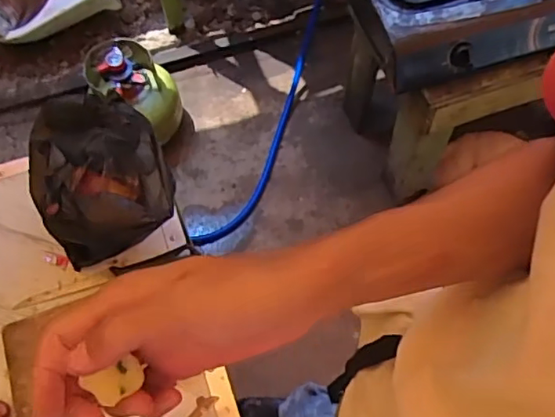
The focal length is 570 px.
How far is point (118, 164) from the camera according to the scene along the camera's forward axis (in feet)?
2.378

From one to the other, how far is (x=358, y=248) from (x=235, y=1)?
5.573 ft

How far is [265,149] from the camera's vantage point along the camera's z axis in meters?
1.675

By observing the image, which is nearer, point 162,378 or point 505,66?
point 162,378

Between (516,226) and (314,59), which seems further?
(314,59)

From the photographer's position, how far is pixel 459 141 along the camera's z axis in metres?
1.539

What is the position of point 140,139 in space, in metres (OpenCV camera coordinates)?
(-0.173, -0.088, 0.717)

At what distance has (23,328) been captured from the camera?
0.694 metres

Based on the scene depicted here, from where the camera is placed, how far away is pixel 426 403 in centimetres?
36.8

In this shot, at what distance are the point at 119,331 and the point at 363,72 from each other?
1374 millimetres

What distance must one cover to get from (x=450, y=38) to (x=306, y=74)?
0.723m

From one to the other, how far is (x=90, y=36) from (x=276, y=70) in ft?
2.051

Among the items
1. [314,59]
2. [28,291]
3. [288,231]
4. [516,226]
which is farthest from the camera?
[314,59]

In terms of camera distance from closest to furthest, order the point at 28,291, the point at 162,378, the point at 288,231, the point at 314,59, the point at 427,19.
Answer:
the point at 162,378 → the point at 28,291 → the point at 427,19 → the point at 288,231 → the point at 314,59

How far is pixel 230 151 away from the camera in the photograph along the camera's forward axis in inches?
66.42

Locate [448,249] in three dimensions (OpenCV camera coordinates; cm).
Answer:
(10.5, 2.5, 34.6)

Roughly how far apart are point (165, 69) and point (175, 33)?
0.156 m

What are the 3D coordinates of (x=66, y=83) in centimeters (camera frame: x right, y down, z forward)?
(-64.5, -38.1, 173.1)

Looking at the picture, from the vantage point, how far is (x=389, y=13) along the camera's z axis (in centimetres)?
107.5

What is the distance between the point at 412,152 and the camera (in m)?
1.391

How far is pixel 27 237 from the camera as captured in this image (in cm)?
76.5

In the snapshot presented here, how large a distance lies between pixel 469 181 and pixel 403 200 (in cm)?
114.4

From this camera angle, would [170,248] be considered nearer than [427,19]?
Yes
